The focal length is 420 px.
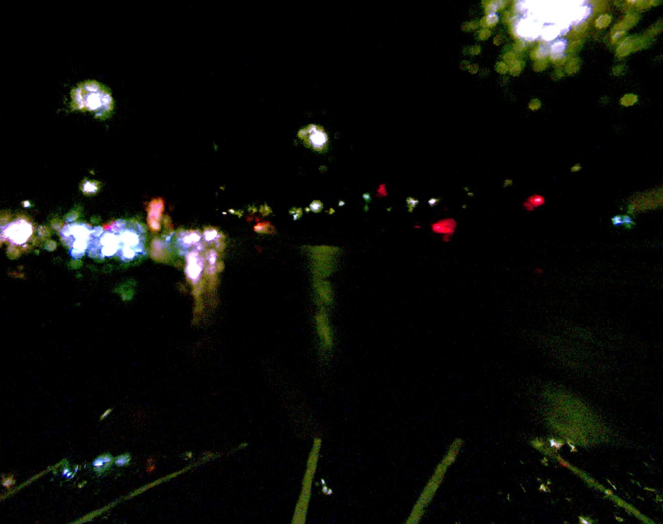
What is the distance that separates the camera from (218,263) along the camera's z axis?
56.0 feet

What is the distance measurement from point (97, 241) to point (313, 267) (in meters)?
20.0

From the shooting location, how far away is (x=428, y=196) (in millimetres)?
23617

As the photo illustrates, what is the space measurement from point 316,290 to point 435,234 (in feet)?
57.8

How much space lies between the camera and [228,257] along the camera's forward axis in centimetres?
1922

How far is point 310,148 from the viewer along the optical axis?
43.8m

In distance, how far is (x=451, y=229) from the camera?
2551cm

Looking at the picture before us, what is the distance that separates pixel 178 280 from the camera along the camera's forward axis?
1275cm

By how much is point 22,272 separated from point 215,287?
787cm

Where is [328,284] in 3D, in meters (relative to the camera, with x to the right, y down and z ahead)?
(-0.12, 0.58, 11.04)

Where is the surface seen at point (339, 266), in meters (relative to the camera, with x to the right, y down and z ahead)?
(0.21, 0.14, 14.10)

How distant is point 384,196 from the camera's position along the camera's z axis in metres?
21.5

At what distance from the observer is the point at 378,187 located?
71.1 ft

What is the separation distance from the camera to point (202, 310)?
27.7 ft

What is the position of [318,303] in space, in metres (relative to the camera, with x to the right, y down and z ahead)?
(-0.29, 0.83, 8.43)
